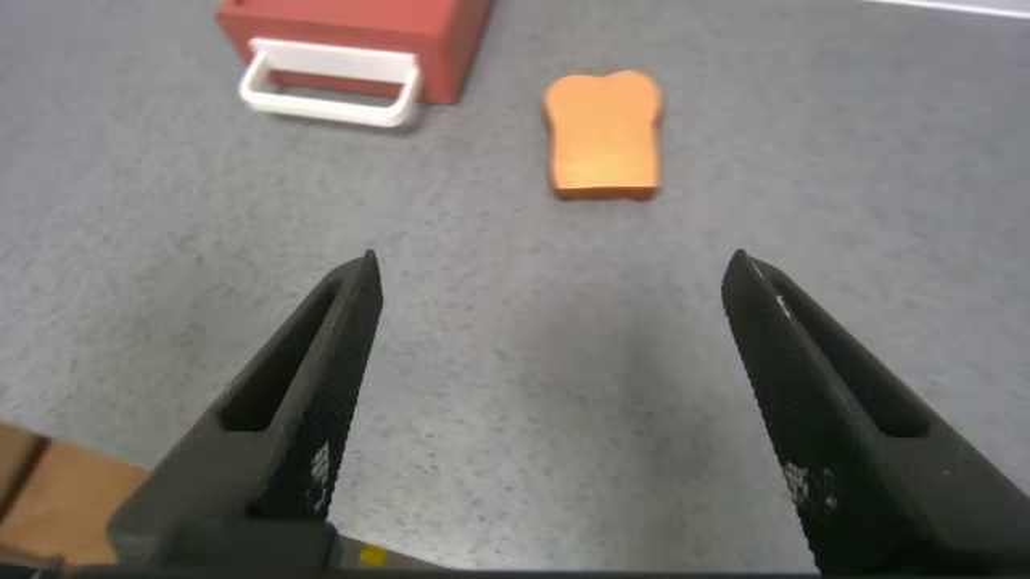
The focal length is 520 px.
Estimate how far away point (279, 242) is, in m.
0.426
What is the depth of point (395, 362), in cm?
37.9
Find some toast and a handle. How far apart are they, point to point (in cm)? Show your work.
Toast: pixel (602, 110), depth: about 42.3 cm
Handle: pixel (280, 55), depth: about 44.6 cm
Difference across the image: about 27.8 cm
Depth difference = 44.6 - 42.3 = 2.3 cm
Distance = sqrt(difference across the image^2 + depth difference^2) = sqrt(27.8^2 + 2.3^2) = 27.9 cm
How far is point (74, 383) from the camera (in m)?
0.393
